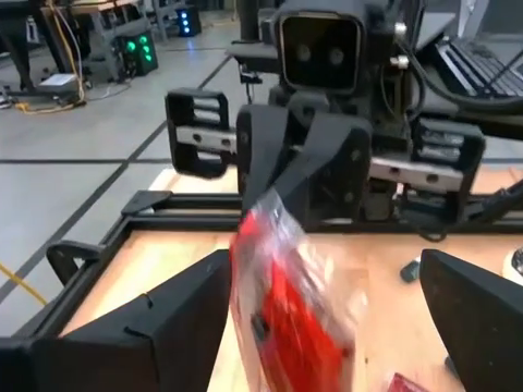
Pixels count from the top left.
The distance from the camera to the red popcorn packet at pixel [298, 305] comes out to 0.100 meters.
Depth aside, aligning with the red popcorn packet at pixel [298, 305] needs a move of 0.009 meters to the left and 0.007 meters down.
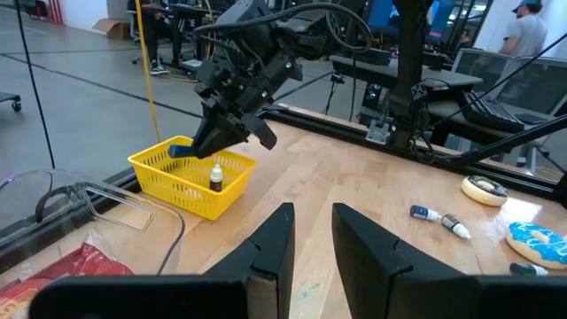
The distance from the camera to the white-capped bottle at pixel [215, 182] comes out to 0.426 meters.
